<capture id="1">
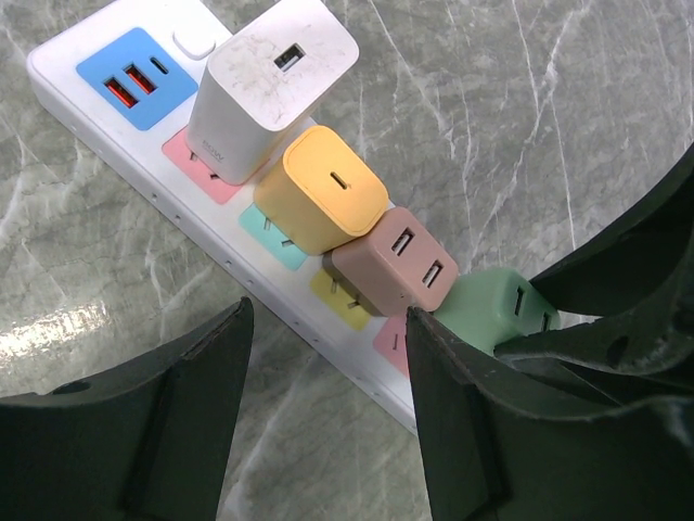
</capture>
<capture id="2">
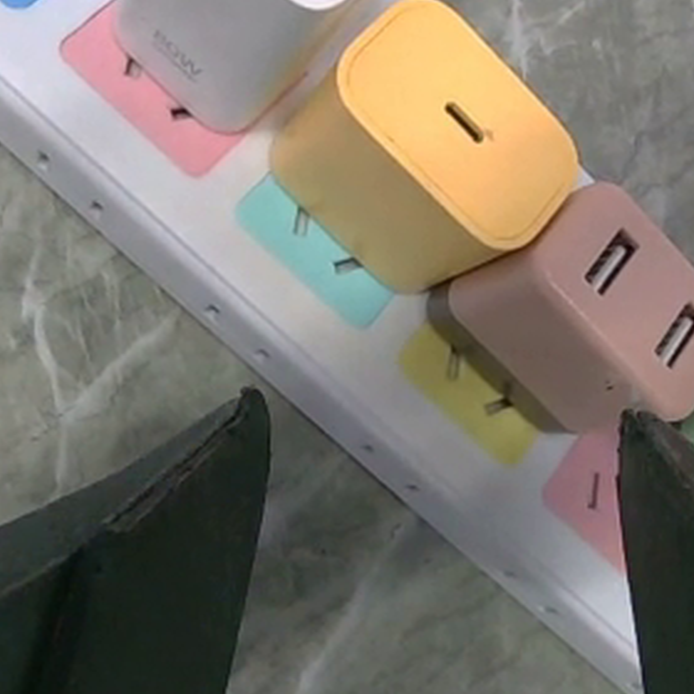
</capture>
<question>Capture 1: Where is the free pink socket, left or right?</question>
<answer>left</answer>
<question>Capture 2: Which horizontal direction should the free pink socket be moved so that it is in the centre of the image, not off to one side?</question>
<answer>right</answer>
